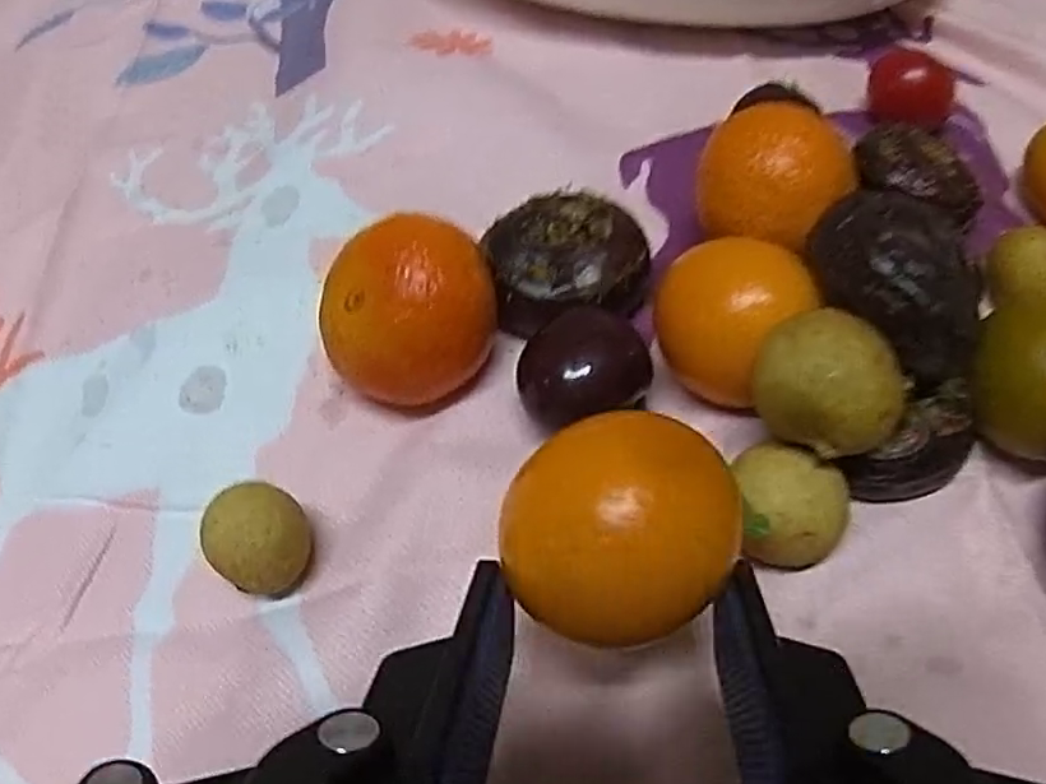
Operator: To move the big orange located at x=624, y=511 onto the spot of the red tomato located at x=908, y=86 by the shortest path, which way does it go in the image, right or left?
Robot: right
Operator: If the camera may only move in a straight line, which of the big orange located at x=624, y=511 or the red tomato located at x=908, y=86 is the shorter trip to bump?
Robot: the big orange
Operator: If the big orange located at x=624, y=511 should be pushed toward the red tomato located at x=908, y=86, do the fingers go on its right or left side in the camera image?
Robot: left
